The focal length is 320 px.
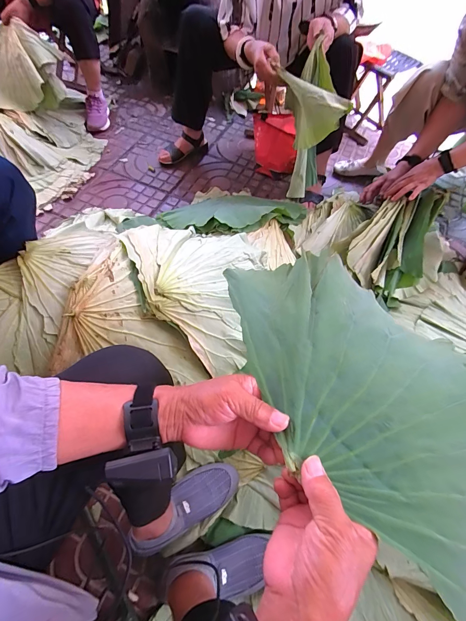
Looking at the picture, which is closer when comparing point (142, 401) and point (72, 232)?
point (142, 401)

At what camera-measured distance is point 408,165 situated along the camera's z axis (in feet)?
3.541

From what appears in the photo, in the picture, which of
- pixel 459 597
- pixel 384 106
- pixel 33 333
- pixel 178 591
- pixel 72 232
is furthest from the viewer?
pixel 384 106

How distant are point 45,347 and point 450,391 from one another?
77.6cm

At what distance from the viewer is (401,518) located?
0.946 feet

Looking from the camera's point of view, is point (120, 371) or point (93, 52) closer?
point (120, 371)

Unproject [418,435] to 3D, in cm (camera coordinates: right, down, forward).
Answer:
(19.4, 13.0, 33.0)

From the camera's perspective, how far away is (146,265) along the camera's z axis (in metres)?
0.803

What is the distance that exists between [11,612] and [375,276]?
1030mm

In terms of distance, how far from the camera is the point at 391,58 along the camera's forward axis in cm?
147.5

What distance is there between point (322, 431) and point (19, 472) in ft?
0.991

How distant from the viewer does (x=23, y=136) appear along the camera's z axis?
4.301 ft

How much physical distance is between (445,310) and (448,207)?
2.072 ft

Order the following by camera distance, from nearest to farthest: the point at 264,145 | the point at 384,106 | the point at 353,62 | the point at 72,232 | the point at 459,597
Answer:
the point at 459,597
the point at 72,232
the point at 353,62
the point at 264,145
the point at 384,106

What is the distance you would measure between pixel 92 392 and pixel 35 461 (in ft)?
0.264

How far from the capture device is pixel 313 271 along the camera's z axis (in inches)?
19.02

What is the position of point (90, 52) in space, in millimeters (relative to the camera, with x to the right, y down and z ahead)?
(-672, -1215, 1493)

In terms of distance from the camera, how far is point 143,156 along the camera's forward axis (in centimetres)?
145.1

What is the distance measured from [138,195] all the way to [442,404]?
1.287 m

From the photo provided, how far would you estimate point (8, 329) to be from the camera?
71.2cm

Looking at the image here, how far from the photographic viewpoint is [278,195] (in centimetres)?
140.4

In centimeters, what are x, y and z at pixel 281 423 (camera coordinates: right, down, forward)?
(5.0, 11.7, 32.6)

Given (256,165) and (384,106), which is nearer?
(256,165)
